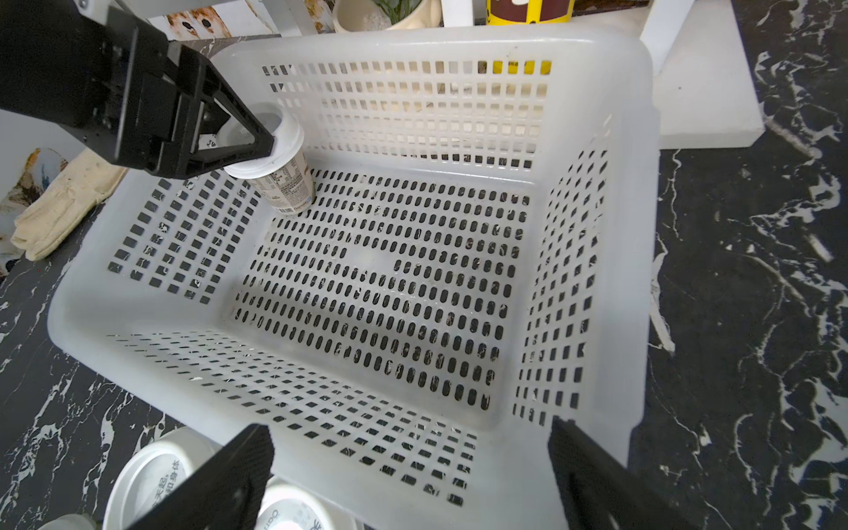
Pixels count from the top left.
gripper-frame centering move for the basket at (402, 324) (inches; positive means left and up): (0.4, -2.5)
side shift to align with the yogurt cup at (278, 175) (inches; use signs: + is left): 4.8
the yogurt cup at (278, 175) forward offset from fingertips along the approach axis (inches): 8.4
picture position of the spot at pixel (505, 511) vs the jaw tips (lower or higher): lower
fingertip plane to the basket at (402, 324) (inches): 5.6
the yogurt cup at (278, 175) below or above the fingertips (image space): above
